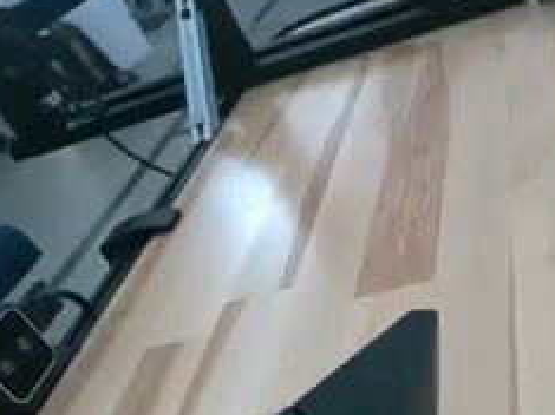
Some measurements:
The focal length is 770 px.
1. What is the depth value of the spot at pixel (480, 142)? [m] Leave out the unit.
0.490
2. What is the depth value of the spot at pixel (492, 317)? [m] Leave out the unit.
0.344
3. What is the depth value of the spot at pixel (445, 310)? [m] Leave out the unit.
0.364
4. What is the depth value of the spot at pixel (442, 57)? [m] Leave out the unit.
0.654
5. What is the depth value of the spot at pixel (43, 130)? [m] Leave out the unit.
0.943
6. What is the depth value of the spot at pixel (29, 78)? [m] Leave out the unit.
0.913
